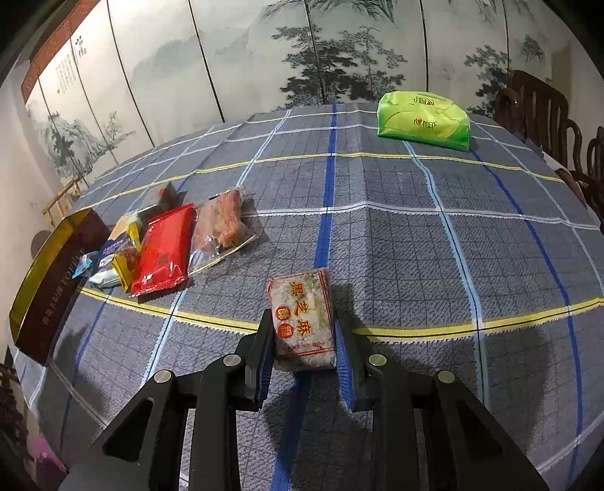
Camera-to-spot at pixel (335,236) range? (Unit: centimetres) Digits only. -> 19.4
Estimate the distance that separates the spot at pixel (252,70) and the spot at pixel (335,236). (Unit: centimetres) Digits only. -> 109.3
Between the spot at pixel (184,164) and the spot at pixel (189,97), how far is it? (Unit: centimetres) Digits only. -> 93.4
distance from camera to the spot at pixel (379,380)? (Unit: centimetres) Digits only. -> 6.7
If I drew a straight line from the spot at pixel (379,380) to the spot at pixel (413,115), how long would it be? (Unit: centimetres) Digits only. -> 34.6
